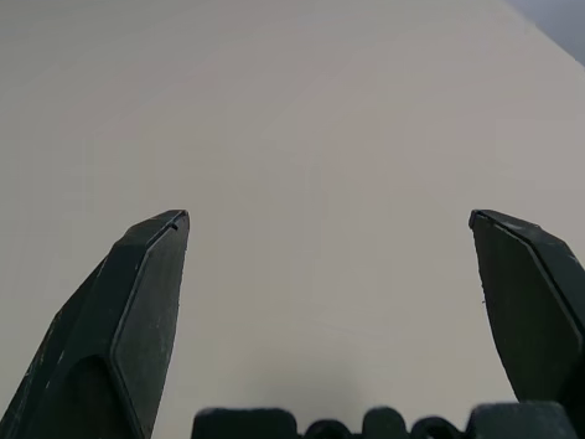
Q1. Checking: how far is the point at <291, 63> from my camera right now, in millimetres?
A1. 476 millimetres

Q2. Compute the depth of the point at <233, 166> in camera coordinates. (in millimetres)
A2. 325 millimetres

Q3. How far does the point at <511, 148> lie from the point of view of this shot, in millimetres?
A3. 323 millimetres

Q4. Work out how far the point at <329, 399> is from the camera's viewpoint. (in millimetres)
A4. 186 millimetres

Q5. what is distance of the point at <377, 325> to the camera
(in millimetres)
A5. 213 millimetres

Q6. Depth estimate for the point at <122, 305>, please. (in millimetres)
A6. 85 millimetres

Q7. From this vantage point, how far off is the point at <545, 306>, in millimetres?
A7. 90 millimetres

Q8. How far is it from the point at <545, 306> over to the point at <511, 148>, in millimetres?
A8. 261 millimetres

